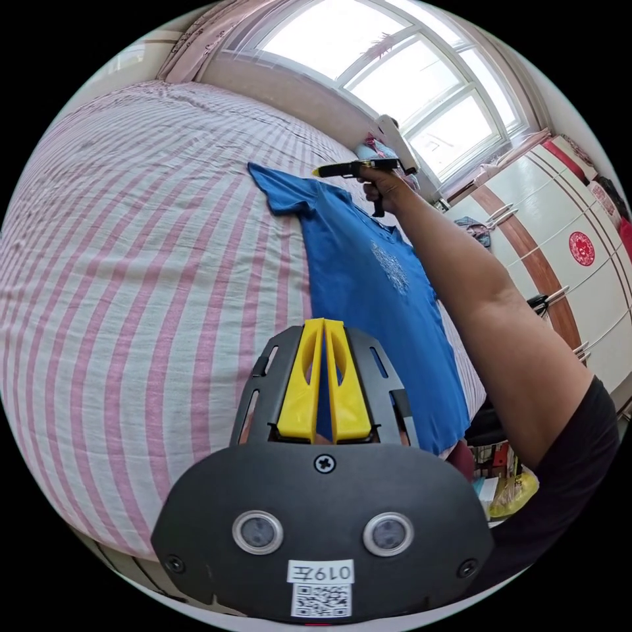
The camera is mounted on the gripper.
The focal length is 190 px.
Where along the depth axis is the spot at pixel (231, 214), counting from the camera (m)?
0.296 m
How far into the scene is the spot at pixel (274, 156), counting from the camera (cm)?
51.1 cm
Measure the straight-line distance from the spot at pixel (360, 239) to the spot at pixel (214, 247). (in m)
0.413 m
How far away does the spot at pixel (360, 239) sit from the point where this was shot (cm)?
51.7 cm
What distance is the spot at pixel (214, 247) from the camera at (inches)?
9.9 in
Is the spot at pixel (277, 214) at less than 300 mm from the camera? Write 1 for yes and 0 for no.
0
